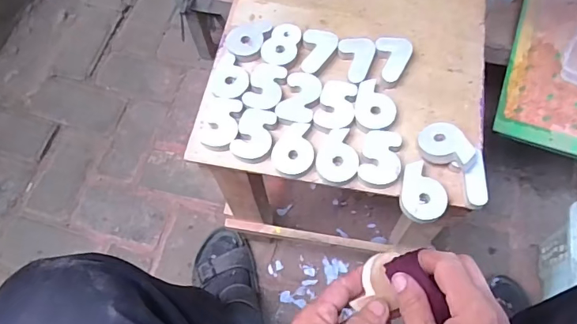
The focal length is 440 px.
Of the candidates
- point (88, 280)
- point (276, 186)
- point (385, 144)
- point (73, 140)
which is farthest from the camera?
point (73, 140)

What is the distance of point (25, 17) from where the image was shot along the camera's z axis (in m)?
1.105

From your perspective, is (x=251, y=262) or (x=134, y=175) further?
(x=134, y=175)

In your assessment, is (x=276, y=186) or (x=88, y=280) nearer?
(x=88, y=280)

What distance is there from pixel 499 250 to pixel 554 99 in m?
0.286

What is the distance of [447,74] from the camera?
535mm

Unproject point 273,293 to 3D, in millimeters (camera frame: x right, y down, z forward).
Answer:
(-26, 236, 797)

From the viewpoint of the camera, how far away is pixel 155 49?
1060 millimetres

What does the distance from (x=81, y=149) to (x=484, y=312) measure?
87.9 centimetres

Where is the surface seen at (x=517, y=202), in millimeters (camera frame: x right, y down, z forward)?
(432, 77, 838)

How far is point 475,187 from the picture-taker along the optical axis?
46.2 centimetres

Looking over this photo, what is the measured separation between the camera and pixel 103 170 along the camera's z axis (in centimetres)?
93.7

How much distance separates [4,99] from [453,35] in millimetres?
973

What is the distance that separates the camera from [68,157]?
0.952 m

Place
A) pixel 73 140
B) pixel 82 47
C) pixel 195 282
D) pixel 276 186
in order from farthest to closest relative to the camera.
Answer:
1. pixel 82 47
2. pixel 73 140
3. pixel 276 186
4. pixel 195 282

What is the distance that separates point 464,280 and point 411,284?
0.145 feet

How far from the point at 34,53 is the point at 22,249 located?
488 mm

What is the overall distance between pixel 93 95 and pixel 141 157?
0.213 m

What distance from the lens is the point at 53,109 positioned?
3.308ft

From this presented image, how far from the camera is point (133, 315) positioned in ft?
1.064

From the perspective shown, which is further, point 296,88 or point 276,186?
point 276,186

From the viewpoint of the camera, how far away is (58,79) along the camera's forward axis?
1.039m

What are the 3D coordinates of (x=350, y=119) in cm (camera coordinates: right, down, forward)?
(7.0, -4.8, 50.4)
